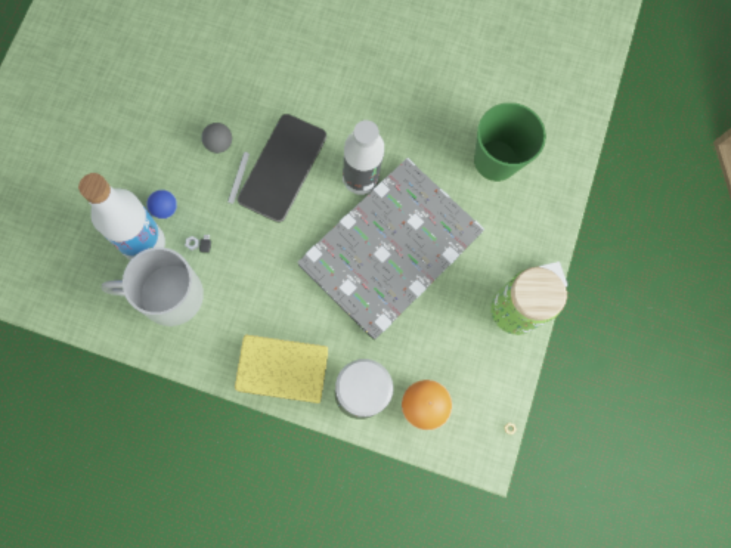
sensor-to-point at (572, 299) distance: 185 cm
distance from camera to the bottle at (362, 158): 94 cm
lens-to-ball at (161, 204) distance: 100 cm
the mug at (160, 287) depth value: 101 cm
